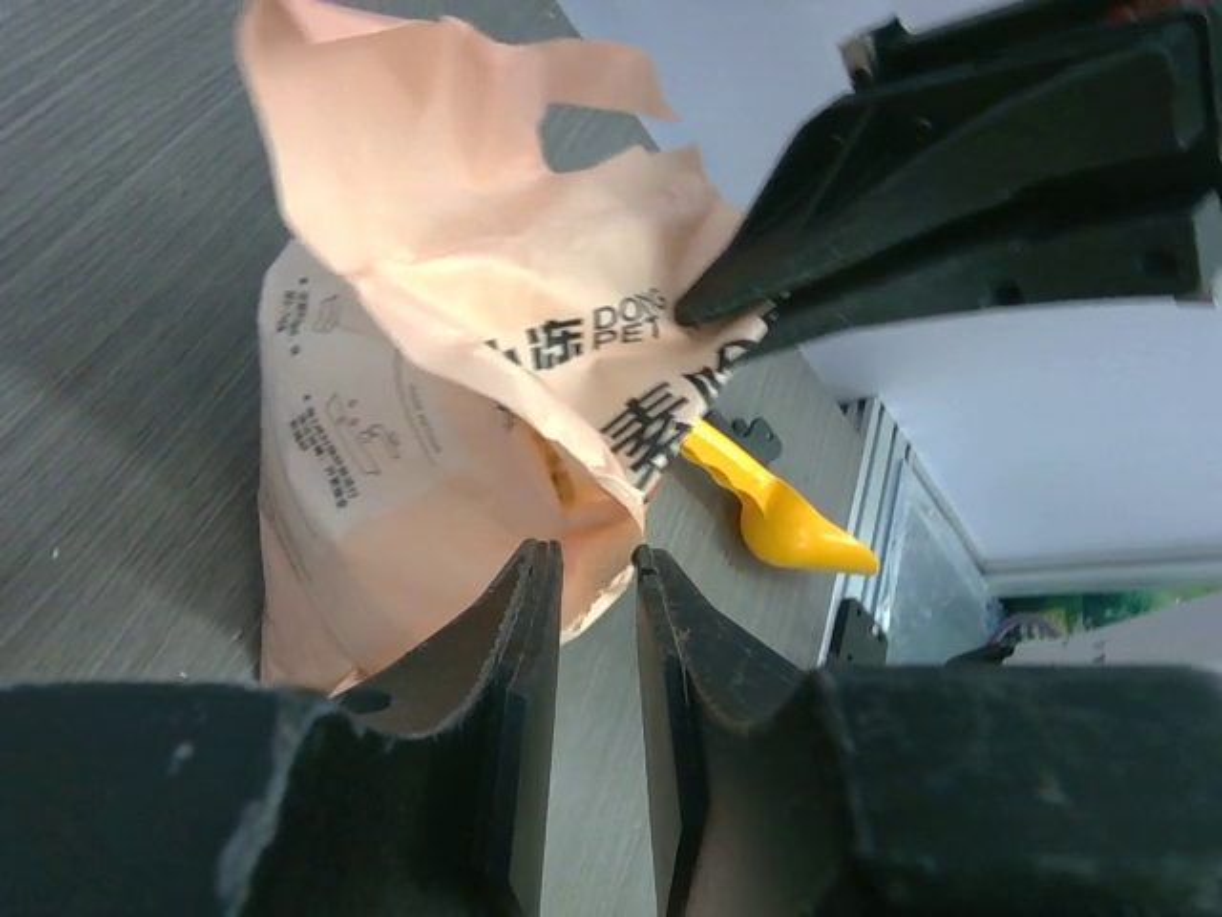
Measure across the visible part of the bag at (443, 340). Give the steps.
True size: about 15.3 cm
Edge pixels: (259, 347), (763, 328)
Apparent size = sqrt((763 - 259)^2 + (347 - 328)^2) = 504 px
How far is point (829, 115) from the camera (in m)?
0.212
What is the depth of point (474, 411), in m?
0.195
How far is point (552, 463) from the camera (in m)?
0.184
